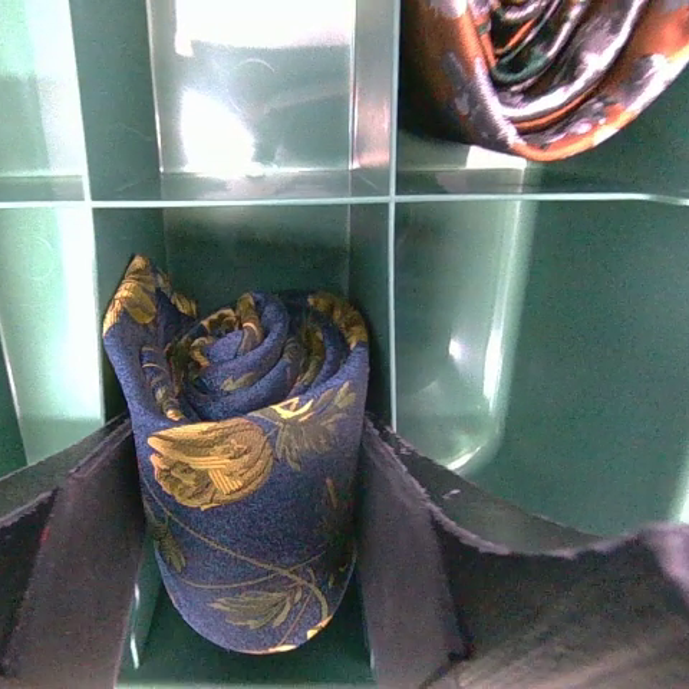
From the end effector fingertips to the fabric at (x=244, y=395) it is 18 mm.
